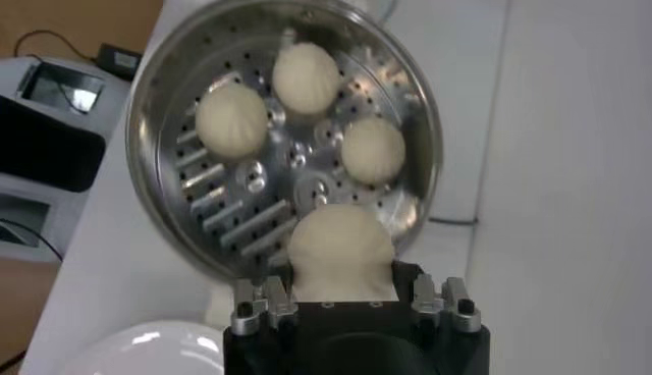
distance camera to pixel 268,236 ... 0.368 meters
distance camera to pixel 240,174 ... 0.368 meters
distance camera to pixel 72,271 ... 0.450 meters
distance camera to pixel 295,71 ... 0.359 meters
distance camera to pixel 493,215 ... 0.548 meters
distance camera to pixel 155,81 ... 0.311 meters
